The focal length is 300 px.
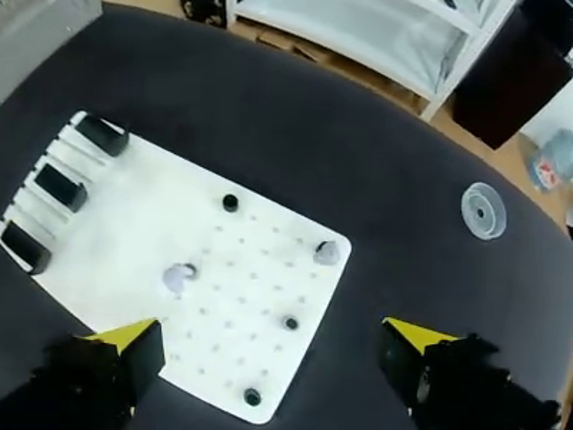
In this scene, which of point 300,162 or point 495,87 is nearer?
point 300,162

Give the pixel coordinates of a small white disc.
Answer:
[483,209]

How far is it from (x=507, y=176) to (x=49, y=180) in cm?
180.7

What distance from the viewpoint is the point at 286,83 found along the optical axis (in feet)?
0.990

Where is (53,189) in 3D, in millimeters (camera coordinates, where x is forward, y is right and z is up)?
(195, -192, 22)

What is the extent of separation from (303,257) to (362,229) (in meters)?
0.059

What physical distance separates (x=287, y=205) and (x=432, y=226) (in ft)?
0.454

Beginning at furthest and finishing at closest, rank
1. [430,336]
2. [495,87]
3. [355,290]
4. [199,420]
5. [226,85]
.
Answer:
[495,87] > [226,85] > [355,290] > [199,420] > [430,336]

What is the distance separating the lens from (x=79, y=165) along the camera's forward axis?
0.227 meters

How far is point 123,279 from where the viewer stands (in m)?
0.200

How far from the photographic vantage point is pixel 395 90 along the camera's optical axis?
1.397 meters

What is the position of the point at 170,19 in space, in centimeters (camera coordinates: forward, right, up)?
(33.1, -15.8, 27.1)

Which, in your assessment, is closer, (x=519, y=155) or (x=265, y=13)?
(x=265, y=13)

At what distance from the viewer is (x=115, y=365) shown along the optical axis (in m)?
0.066

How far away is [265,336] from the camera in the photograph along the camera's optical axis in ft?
0.664

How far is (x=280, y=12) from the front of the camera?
1298 mm

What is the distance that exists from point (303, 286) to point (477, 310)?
177 mm

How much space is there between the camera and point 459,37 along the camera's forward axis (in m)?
1.258
